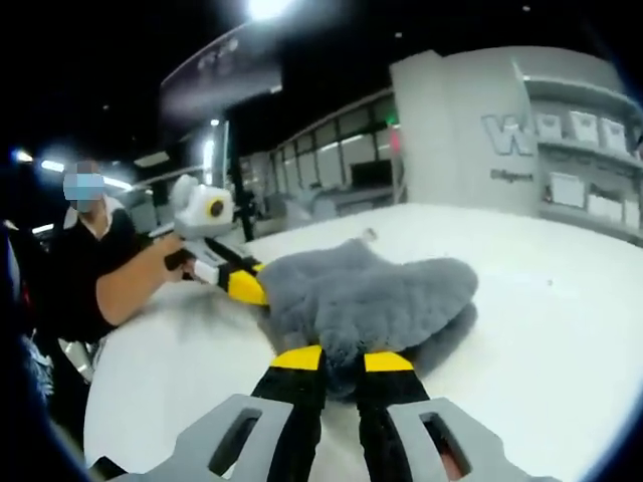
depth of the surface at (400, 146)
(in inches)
92.7in.
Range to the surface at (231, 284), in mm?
199mm.
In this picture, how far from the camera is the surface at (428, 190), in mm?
2320mm.
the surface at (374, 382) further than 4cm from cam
Yes.
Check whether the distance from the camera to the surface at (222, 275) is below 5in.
No.
